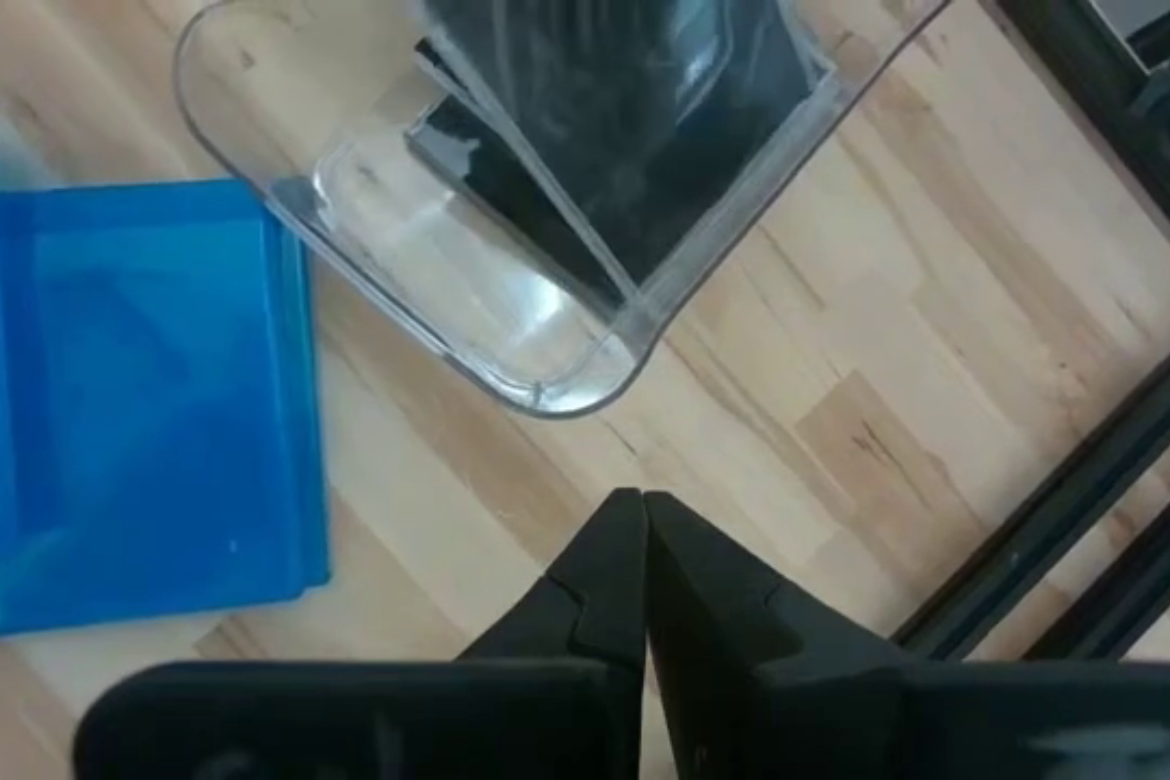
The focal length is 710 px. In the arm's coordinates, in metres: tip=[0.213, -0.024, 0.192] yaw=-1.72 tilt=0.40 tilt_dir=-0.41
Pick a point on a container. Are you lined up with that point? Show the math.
Container: at (525, 154)
Where the gripper would land: (549, 447)
Gap right in the image ≈ -0.012 m
Gap up in the image ≈ 0.130 m
Image right, in the arm's axes = (cos(yaw), sin(yaw)) = (cos(-1.72), sin(-1.72)) = (-0.149, -0.989)
Image up, in the arm's axes = (-sin(yaw), cos(yaw)) = (0.989, -0.149)
Move = gap right × image right + gap up × image up = -0.012 × (-0.149, -0.989) + 0.130 × (0.989, -0.149) = (0.130, -0.008) m
Target = tip + move = (0.213, -0.024) + (0.130, -0.008) = (0.343, -0.032) m
Distance to move = √(0.130² + (-0.008)²) = 0.130 m
Lined up (within 0.02 m)? 0.130 ≥ 0.02, so no
